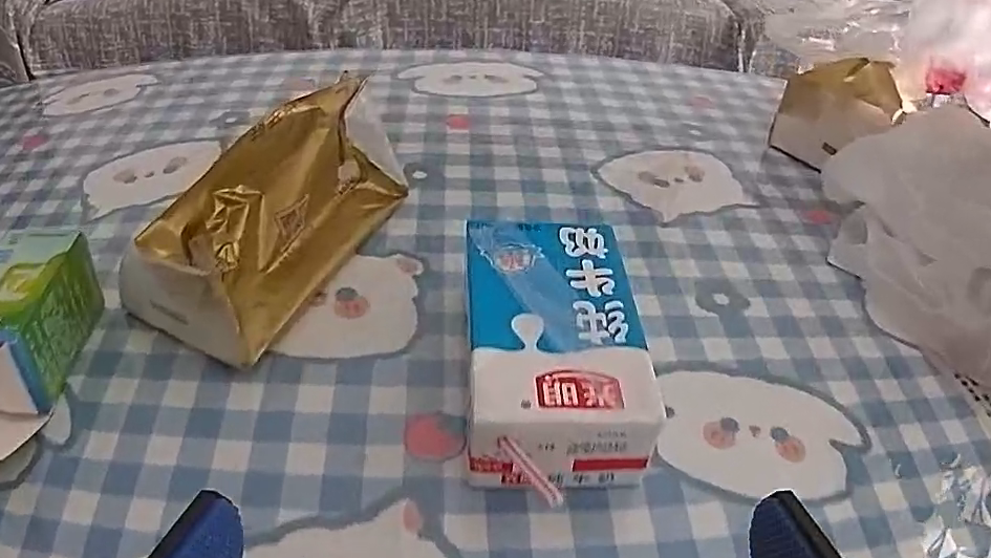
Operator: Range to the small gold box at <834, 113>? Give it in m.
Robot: Roughly 0.410m
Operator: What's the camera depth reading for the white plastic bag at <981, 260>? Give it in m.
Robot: Roughly 0.294m
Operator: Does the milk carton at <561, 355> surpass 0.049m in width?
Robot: Yes
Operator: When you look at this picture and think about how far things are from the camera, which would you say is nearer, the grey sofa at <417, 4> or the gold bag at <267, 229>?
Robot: The gold bag
